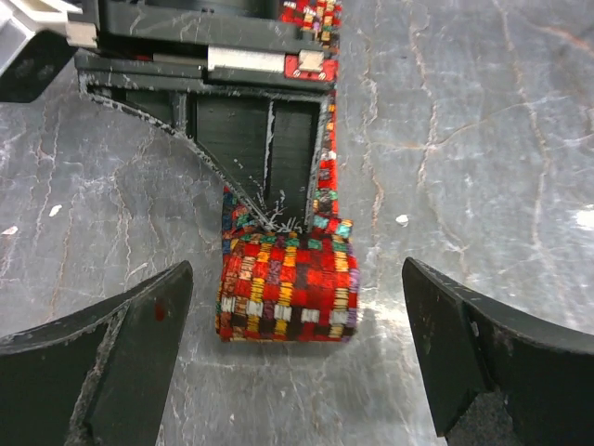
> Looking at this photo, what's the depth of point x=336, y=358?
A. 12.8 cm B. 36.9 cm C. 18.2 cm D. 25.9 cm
C. 18.2 cm
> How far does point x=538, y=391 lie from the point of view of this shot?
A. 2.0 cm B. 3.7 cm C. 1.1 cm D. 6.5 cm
D. 6.5 cm
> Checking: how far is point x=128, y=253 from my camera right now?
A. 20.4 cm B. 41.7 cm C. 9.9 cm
A. 20.4 cm
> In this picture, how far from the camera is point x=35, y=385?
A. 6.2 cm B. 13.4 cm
A. 6.2 cm
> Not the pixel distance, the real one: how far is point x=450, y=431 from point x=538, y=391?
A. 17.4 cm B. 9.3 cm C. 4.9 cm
C. 4.9 cm
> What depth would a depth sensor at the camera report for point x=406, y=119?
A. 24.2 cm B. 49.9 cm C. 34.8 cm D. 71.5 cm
A. 24.2 cm
